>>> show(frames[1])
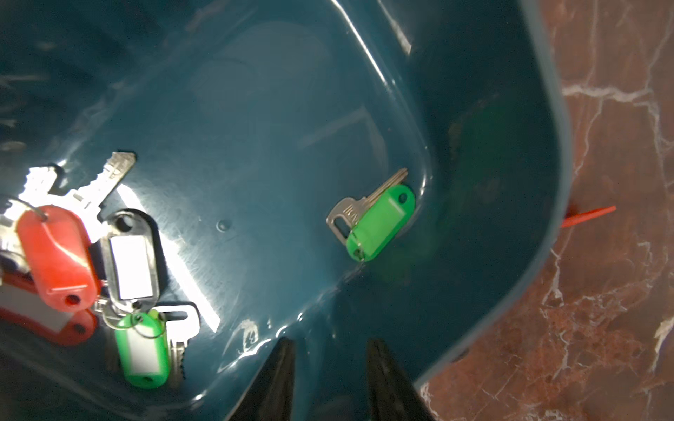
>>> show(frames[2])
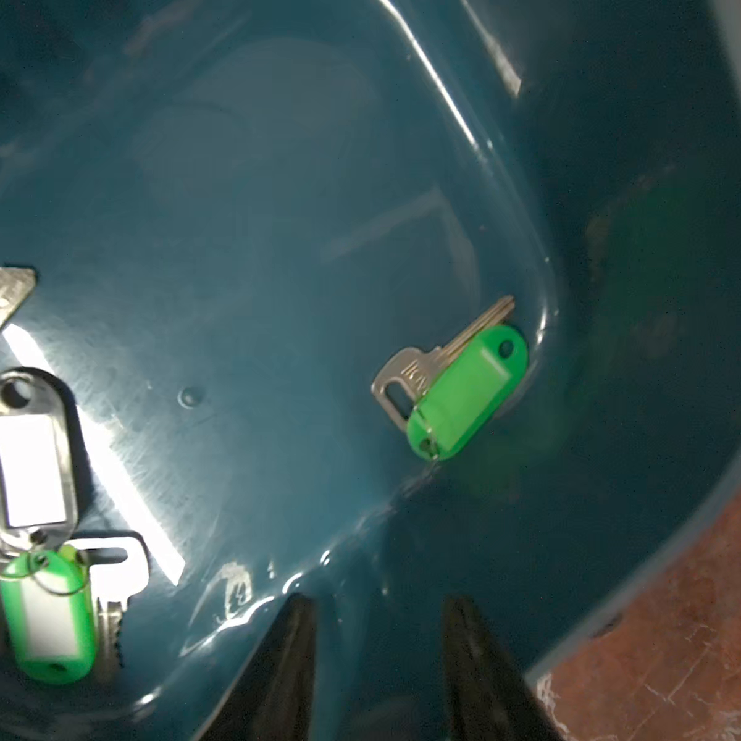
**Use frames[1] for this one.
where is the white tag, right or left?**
left

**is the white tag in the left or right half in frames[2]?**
left

